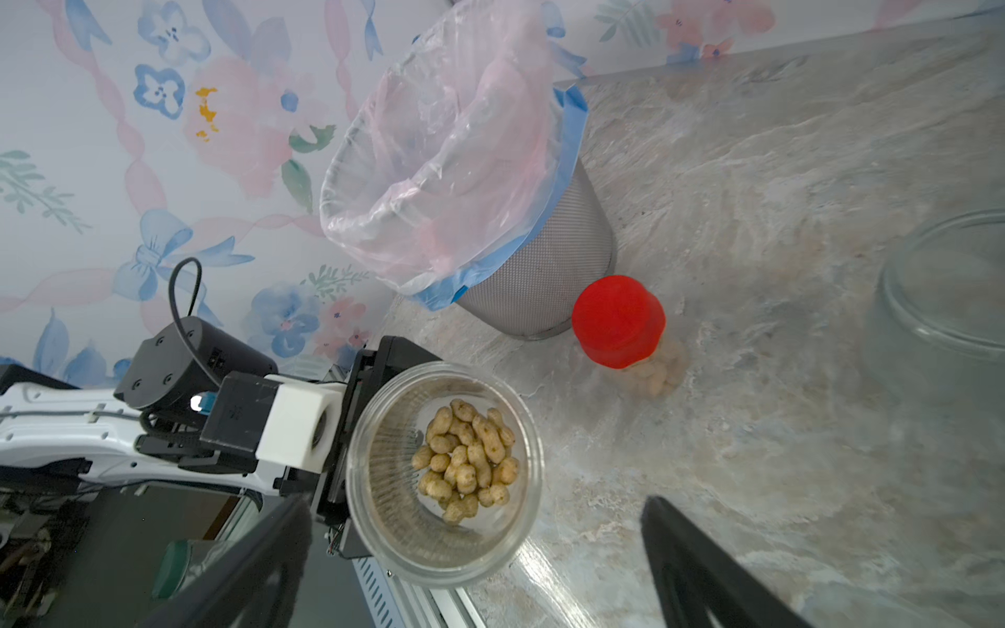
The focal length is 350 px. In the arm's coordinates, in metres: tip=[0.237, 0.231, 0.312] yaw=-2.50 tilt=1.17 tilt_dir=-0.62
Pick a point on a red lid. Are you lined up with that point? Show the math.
Red lid: at (619, 319)
Going straight down, the gripper lands at: (692, 558)
Gap right in the picture ≈ 0.013 m (as if seen from straight overhead; perspective puts the point's pixel left of the landing spot)
Gap up in the picture ≈ 0.148 m
Picture right, in the arm's axes = (cos(yaw), sin(yaw)) = (cos(-2.50), sin(-2.50)) = (-0.801, -0.598)
Picture up, in the arm's axes = (-sin(yaw), cos(yaw)) = (0.598, -0.801)
Move = gap right × picture right + gap up × picture up = 0.013 × (-0.801, -0.598) + 0.148 × (0.598, -0.801) = (0.078, -0.126) m
Goal = tip + move = (0.237, 0.231) + (0.078, -0.126) = (0.315, 0.105) m
Length of the move = √(0.078² + (-0.126)²) = 0.148 m
Lined up (within 0.02 m)? 0.148 ≥ 0.02, so no
